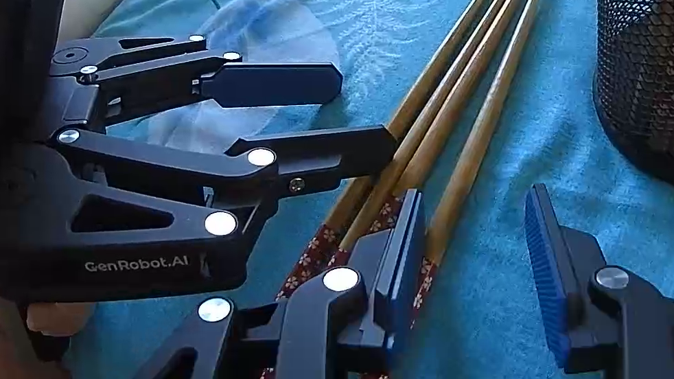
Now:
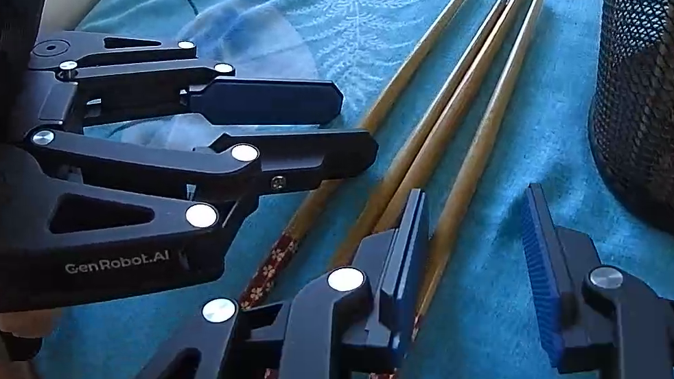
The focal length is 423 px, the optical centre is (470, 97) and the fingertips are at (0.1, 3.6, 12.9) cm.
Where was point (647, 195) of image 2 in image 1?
[648, 148]
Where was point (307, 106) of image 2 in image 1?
[310, 85]
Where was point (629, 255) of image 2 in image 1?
[635, 204]
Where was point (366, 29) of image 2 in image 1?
[383, 12]
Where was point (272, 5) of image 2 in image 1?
out of view
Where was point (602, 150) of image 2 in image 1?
[605, 108]
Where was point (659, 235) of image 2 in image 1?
[662, 185]
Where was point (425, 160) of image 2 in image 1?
[439, 128]
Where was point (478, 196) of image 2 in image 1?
[489, 156]
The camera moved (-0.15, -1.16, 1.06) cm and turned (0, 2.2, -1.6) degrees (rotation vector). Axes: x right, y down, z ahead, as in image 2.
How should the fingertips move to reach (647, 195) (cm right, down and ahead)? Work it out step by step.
Match in image 1: (648, 148)
Lens distortion: too large to triangulate
Depth ≈ 11.0 cm
Right of the camera ≈ 5.0 cm
Down from the camera ≈ 2.8 cm
From the fingertips = (right, down, depth) − fingertips = (5.0, 2.8, 11.0) − (0.1, 3.6, 12.9) = (4.9, -0.8, -1.9) cm
Between the fingers? maybe
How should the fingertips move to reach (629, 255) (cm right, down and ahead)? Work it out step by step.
Match in image 1: (635, 204)
Lens distortion: too large to triangulate
Depth ≈ 11.0 cm
Right of the camera ≈ 4.6 cm
Down from the camera ≈ 4.6 cm
From the fingertips = (right, down, depth) − fingertips = (4.6, 4.6, 11.0) − (0.1, 3.6, 12.9) = (4.5, 1.0, -1.9) cm
Between the fingers? maybe
